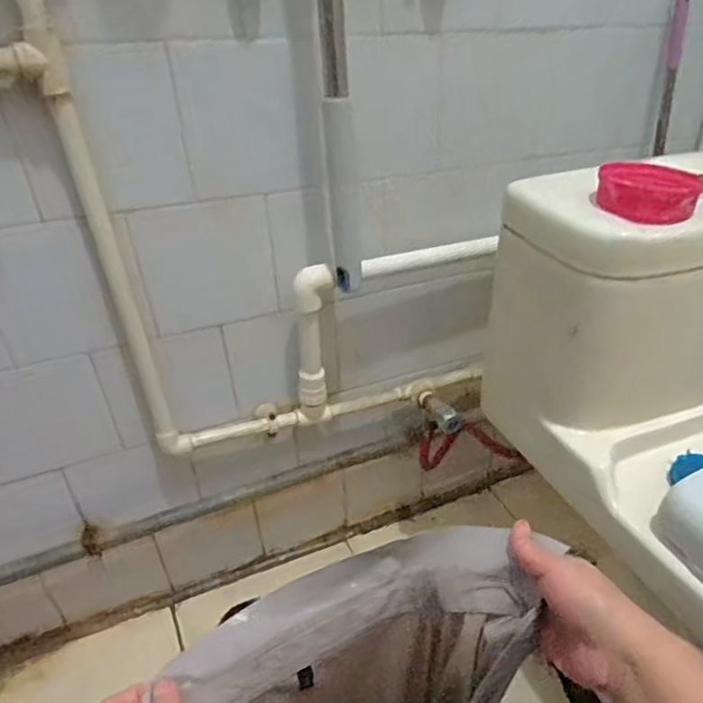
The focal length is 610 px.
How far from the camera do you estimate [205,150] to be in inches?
27.81

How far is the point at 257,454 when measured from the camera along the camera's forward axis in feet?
3.003

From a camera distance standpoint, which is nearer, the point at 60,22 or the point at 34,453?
the point at 60,22

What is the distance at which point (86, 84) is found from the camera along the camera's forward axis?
0.627 m

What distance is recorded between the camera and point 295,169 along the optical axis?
75.1cm

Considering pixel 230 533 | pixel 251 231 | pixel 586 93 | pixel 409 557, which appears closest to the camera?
pixel 409 557

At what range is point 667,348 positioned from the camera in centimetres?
77.3

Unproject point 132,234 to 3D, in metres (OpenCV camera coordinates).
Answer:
(-0.228, -0.119, 0.707)

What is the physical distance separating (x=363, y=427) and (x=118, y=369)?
1.221ft

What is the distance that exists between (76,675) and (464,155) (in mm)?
909

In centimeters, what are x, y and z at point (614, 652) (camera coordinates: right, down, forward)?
(16.1, 18.3, 33.7)

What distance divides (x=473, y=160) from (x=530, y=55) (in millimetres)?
144

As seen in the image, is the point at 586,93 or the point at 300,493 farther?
the point at 300,493

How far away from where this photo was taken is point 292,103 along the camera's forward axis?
0.714m

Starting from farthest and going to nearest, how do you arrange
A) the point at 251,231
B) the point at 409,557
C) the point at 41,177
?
the point at 251,231 → the point at 41,177 → the point at 409,557

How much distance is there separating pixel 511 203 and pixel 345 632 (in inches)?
17.23

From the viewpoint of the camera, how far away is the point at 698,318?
2.447 ft

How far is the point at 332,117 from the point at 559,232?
0.881 ft

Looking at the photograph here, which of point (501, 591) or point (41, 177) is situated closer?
point (501, 591)

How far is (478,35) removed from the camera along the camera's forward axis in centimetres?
76.9

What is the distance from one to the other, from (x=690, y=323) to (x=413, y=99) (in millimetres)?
442

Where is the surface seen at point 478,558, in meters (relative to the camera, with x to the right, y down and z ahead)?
(0.096, 0.156, 0.436)

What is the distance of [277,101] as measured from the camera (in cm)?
70.8
